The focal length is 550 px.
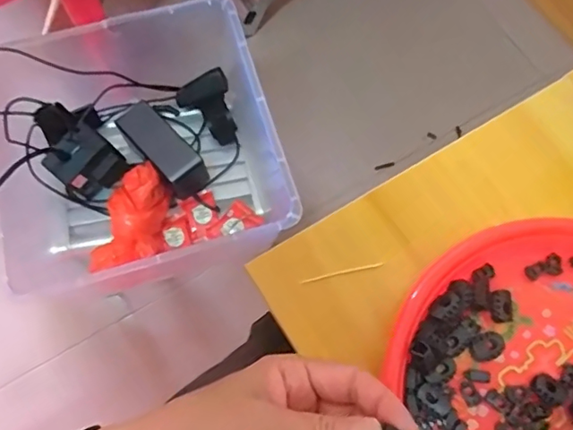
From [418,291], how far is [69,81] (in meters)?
0.523

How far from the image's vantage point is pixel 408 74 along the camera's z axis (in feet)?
4.191

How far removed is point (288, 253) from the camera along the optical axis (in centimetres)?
38.6

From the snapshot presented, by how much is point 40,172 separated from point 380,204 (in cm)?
44.6

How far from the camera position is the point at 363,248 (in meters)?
0.390

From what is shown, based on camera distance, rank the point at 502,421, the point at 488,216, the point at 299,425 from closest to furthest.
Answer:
the point at 299,425 → the point at 502,421 → the point at 488,216

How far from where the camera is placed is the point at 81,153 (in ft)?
2.119

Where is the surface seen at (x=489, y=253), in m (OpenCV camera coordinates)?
(0.142, 0.027, 0.386)

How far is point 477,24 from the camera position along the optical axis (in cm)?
123.5

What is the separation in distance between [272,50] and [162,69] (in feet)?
1.568

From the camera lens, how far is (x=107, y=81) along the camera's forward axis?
704 mm

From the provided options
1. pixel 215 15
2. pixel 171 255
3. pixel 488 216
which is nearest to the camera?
pixel 488 216

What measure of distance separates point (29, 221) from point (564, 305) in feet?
2.017

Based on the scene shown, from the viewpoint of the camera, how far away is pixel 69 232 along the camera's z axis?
706 mm

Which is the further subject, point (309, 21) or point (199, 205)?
point (309, 21)

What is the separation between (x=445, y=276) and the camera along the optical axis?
1.195ft

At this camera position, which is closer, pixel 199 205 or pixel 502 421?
pixel 502 421

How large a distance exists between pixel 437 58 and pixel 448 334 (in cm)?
104.4

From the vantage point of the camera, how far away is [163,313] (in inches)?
35.91

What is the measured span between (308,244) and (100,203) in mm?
420

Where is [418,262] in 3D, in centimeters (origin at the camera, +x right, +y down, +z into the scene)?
(9.3, 3.4, 39.0)

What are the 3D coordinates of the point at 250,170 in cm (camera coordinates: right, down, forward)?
(-4.9, -6.0, 74.7)

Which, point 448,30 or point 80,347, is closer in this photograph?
point 80,347
